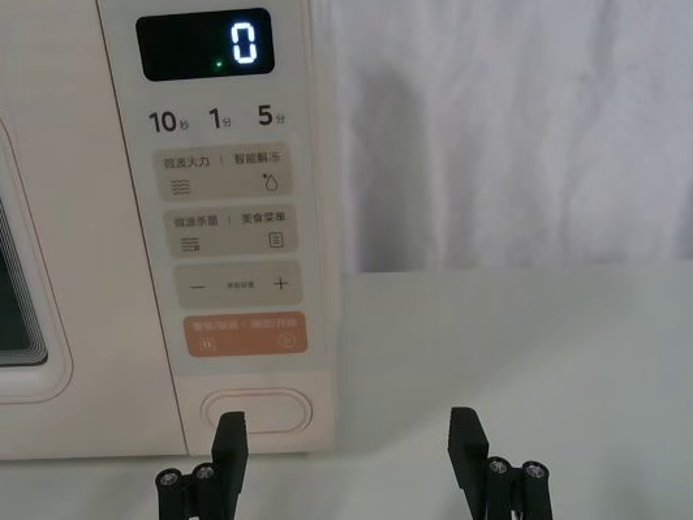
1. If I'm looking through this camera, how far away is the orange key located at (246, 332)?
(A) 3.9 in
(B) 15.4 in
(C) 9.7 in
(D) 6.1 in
(C) 9.7 in
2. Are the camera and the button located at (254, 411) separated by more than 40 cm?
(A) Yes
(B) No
(B) No
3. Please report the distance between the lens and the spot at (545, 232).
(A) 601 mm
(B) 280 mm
(A) 601 mm
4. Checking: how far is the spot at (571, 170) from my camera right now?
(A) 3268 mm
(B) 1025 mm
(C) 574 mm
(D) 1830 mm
(C) 574 mm
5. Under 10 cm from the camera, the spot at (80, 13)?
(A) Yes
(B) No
(B) No
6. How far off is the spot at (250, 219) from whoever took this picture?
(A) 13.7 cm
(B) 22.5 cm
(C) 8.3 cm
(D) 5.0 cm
(B) 22.5 cm
